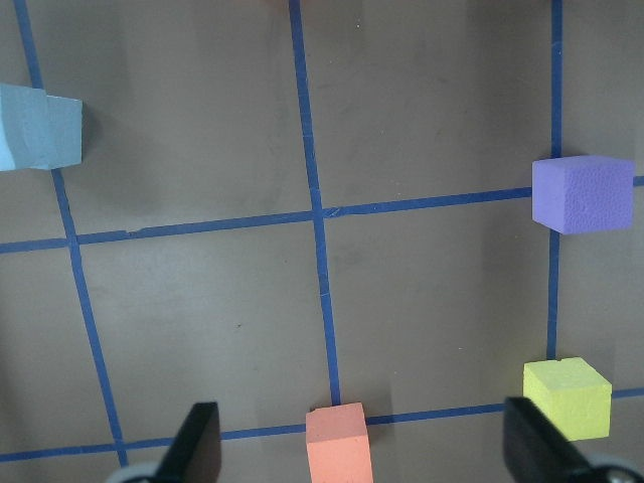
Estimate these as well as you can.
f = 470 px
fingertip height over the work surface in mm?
approximately 315 mm
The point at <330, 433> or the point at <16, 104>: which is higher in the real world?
the point at <16, 104>
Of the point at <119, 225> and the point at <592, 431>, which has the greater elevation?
the point at <592, 431>
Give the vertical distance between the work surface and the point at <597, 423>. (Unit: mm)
approximately 60 mm
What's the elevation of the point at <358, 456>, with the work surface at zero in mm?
approximately 62 mm
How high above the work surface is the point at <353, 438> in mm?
approximately 60 mm
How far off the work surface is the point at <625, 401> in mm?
approximately 0 mm
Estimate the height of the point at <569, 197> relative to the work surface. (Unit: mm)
approximately 62 mm
